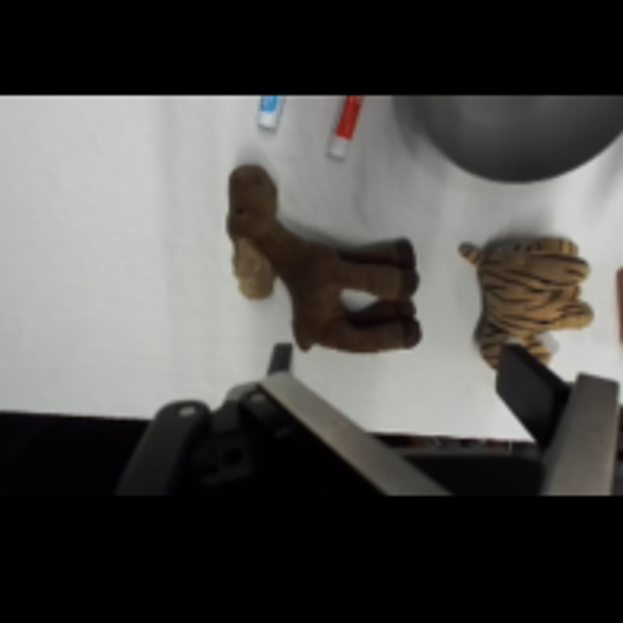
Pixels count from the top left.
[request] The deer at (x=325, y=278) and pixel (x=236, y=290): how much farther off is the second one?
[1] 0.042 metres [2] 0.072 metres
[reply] [2]
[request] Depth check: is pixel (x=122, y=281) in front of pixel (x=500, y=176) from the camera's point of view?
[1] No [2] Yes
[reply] [1]
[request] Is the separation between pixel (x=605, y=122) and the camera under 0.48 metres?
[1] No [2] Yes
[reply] [2]
